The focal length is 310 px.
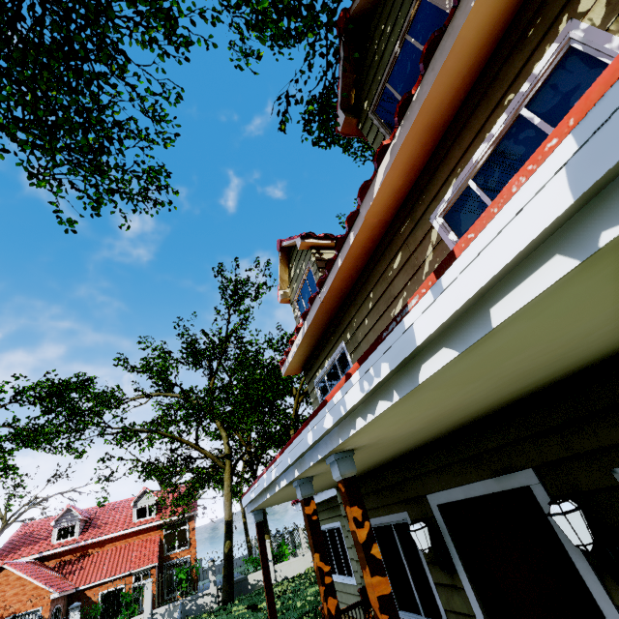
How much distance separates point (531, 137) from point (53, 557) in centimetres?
3939

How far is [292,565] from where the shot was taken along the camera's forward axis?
1916cm

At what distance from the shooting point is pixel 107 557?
2602 cm

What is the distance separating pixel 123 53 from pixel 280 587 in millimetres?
21836

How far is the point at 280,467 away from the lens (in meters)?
3.58

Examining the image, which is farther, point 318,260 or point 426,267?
point 318,260

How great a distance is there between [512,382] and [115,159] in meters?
13.8

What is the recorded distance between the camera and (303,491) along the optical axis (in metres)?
3.49

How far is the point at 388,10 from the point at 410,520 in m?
7.54

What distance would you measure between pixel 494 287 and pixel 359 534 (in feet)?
7.21

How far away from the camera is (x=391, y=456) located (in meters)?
4.29

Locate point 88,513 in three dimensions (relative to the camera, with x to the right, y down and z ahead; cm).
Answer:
(-2188, 2016, 3064)

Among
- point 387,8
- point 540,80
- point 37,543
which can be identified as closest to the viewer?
point 540,80

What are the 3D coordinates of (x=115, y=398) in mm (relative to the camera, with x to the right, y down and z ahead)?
(-16310, 7525, 26031)

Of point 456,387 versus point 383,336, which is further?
point 456,387

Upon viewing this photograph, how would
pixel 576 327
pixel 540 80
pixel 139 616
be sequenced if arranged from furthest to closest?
pixel 139 616 > pixel 540 80 > pixel 576 327

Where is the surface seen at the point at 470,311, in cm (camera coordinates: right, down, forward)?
(64, 1, 122)

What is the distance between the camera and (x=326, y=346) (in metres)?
7.02

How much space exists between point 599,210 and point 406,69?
4722 millimetres

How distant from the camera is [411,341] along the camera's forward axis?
1.45 m

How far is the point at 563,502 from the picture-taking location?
247 centimetres

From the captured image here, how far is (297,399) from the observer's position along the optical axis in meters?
22.1

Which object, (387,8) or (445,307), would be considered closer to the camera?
(445,307)
